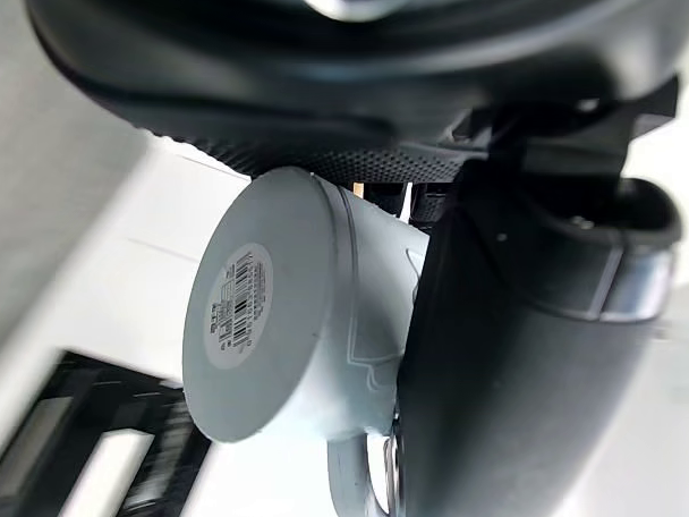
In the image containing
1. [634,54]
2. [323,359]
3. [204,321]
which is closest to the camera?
[634,54]

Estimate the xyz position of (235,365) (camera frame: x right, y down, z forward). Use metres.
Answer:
(-0.026, 0.025, 0.079)

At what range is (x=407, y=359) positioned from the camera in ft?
0.20

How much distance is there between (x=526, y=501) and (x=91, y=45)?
0.310 feet

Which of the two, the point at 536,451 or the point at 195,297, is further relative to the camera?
the point at 195,297

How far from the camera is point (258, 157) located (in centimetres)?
8.5

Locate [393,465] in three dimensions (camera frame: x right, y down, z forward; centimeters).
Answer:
(1.1, 4.7, 7.2)

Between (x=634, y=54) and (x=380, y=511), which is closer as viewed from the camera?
(x=634, y=54)

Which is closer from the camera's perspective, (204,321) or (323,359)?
(323,359)

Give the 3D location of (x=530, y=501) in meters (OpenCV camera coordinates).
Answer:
(0.032, 0.041, 0.053)

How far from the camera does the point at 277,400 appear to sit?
6.4cm

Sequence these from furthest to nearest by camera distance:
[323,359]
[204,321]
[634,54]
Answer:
[204,321]
[323,359]
[634,54]

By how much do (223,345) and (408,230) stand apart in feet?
0.18

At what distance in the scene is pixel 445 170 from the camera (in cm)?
8.2

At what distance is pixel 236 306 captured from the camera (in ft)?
0.28

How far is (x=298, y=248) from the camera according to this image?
2.91 inches

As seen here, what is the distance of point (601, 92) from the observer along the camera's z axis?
4.4 centimetres

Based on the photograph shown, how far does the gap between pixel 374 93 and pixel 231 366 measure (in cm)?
6.6

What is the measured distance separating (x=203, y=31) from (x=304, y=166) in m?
0.04

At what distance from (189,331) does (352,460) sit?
0.06 meters

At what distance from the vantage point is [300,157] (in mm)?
82

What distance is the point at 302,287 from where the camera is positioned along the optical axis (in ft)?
0.23
